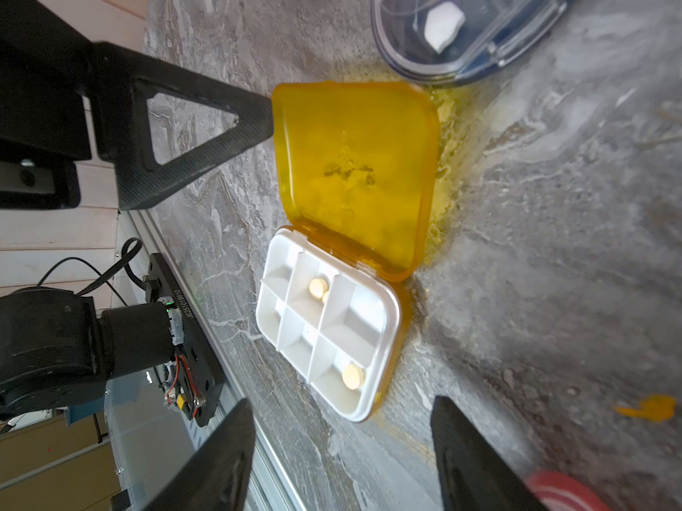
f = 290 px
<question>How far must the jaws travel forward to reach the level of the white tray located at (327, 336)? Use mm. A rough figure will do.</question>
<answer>~47 mm.</answer>
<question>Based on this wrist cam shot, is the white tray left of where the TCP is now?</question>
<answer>Yes.</answer>
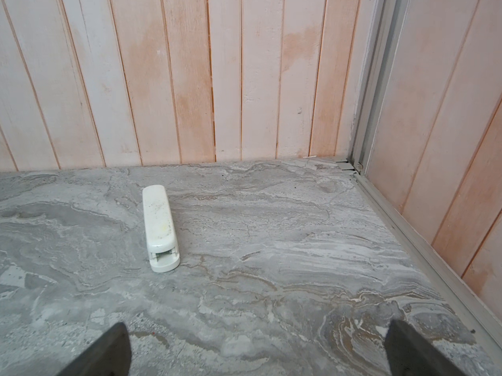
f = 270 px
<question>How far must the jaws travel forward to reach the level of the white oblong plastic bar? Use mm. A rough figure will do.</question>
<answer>~176 mm.</answer>
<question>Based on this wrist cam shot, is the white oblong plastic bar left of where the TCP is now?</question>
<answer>Yes.</answer>
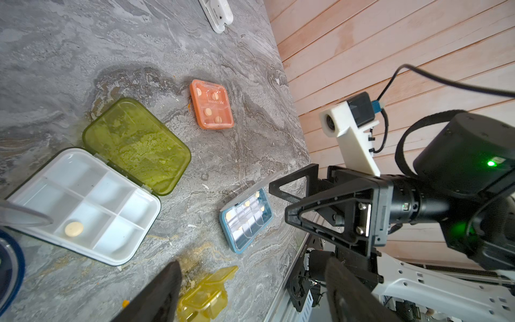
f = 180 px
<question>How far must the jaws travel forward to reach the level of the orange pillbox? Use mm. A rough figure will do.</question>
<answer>~227 mm.</answer>
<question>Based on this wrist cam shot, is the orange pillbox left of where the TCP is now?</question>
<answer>Yes.</answer>
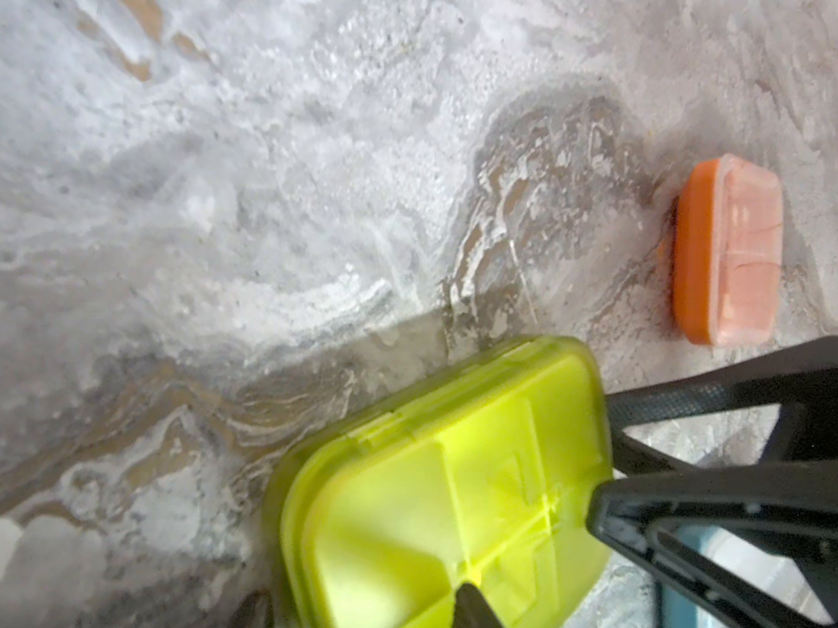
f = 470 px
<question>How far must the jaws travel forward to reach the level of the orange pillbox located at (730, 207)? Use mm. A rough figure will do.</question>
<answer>~116 mm.</answer>
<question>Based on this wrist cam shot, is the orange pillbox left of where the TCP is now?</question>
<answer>No.</answer>
